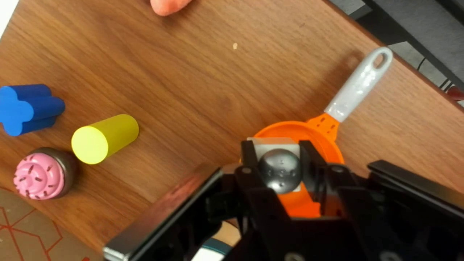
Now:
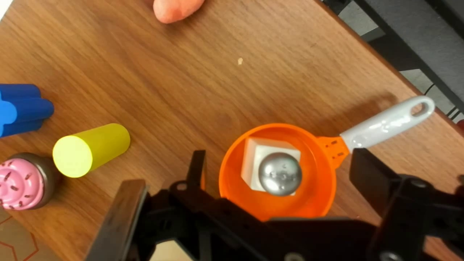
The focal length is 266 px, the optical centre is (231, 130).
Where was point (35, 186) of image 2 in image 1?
[56, 176]
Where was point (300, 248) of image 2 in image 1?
on the gripper
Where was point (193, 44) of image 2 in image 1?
[190, 33]
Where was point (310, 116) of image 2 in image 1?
[304, 93]
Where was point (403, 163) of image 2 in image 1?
[392, 127]
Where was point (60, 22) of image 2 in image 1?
[63, 23]
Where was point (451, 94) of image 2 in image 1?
[438, 63]
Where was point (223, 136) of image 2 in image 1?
[225, 118]
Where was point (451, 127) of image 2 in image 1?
[435, 91]
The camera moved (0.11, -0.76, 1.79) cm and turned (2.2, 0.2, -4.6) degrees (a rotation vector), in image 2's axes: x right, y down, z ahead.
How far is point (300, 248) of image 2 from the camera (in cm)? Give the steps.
In image 1: it moves with the camera, so can't triangulate
Depth by eye ≈ 7.3 cm
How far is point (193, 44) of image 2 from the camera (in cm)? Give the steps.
In image 1: (190, 33)
Lens distortion: small
Corrected for the turn = (190, 33) rotated by (-2.2, -0.2, 4.6) degrees = (197, 41)
Parallax in x = 197 - 193 = 4 px, too small to triangulate
Depth by eye ≈ 22.5 cm
